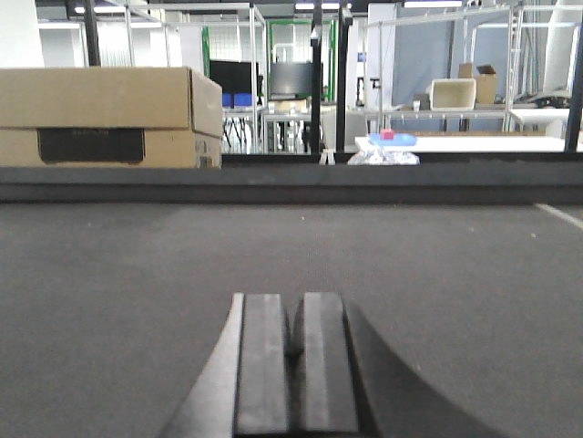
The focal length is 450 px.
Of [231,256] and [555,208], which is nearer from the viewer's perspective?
[231,256]

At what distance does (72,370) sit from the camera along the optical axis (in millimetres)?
413

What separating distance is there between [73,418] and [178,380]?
0.08m

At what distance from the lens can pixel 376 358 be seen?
3.56 inches

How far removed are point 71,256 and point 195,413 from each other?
691 mm

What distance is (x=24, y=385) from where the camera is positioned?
0.39m

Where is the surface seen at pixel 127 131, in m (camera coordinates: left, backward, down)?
(0.353, -0.983, -0.157)

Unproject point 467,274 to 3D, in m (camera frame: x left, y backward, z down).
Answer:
(-0.231, -0.596, 0.091)

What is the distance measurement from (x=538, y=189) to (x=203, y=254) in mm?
689

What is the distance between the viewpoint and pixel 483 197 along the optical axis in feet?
3.05

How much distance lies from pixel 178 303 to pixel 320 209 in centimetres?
43.6

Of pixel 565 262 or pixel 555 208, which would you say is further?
pixel 555 208

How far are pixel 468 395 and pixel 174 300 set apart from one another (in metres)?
0.33

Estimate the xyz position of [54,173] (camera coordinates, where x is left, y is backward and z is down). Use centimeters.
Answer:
(51.2, -98.9, -6.7)

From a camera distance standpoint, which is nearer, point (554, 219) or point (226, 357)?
point (226, 357)

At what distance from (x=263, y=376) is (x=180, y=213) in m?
0.85

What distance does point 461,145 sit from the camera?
2131mm

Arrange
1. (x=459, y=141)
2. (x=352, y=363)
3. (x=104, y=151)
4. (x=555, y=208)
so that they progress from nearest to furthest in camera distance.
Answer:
1. (x=352, y=363)
2. (x=555, y=208)
3. (x=104, y=151)
4. (x=459, y=141)

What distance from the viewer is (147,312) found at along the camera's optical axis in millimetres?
515

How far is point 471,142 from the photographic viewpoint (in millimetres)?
2232

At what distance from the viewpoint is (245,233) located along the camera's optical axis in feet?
2.56

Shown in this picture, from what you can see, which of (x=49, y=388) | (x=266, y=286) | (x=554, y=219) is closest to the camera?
(x=49, y=388)

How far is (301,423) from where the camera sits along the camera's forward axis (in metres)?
0.08
